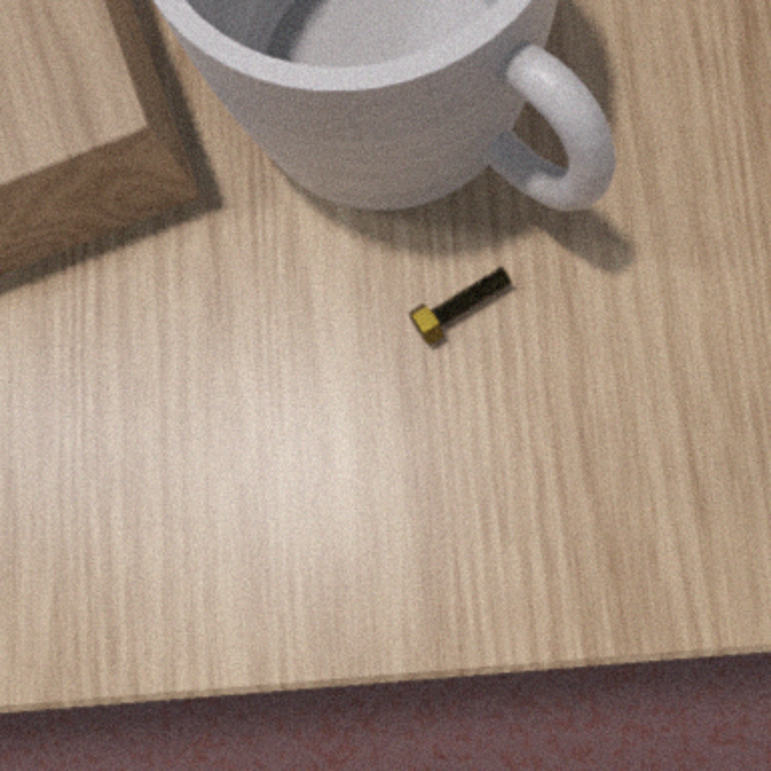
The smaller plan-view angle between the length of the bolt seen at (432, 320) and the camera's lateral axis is 31 deg.
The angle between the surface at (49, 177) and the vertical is 1 deg.
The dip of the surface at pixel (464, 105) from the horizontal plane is 87 deg.
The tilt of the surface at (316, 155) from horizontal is 85 deg.
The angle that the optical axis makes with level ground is 78 deg.
